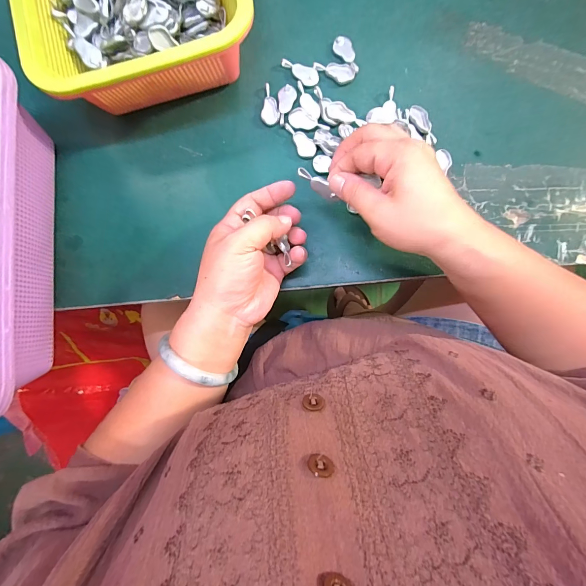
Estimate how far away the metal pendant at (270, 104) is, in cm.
31.4
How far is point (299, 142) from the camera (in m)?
0.304
